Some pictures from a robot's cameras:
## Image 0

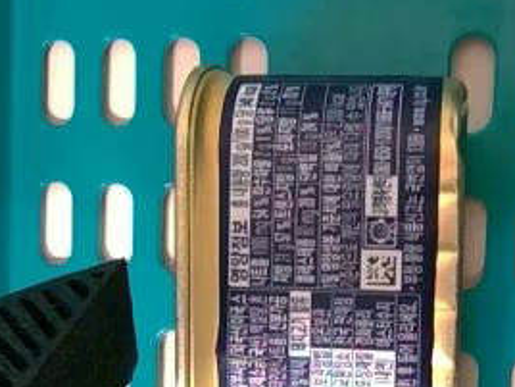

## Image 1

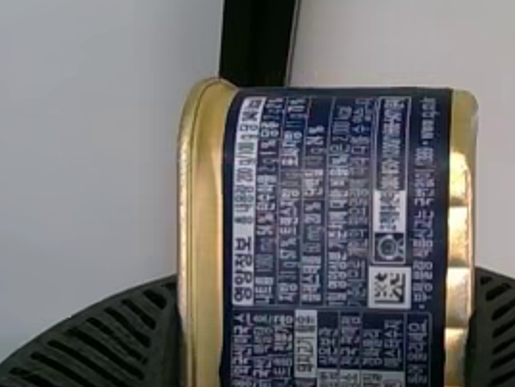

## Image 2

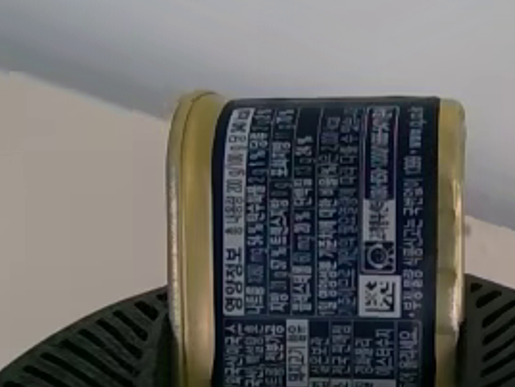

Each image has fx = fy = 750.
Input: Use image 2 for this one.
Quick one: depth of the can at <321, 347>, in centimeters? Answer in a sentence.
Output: I'd estimate 11.2 centimeters.
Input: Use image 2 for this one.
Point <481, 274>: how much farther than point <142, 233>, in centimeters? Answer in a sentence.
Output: I'd say 11.4 centimeters.
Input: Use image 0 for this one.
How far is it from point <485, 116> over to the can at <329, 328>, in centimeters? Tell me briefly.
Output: 7.5 centimeters
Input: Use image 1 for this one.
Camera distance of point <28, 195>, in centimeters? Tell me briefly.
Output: Somewhere near 59.7 centimeters.
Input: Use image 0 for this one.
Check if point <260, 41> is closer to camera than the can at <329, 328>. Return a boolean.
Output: false
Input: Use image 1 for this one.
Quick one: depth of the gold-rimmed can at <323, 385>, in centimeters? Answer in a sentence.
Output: It's about 11.3 centimeters away.
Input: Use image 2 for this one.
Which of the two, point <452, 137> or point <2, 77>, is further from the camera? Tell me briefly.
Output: Point <2, 77>, by depth.
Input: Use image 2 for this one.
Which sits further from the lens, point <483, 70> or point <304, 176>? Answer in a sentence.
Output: It would be point <483, 70>.
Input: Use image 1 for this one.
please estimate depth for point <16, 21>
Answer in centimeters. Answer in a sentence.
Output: It's 52.3 centimeters away.
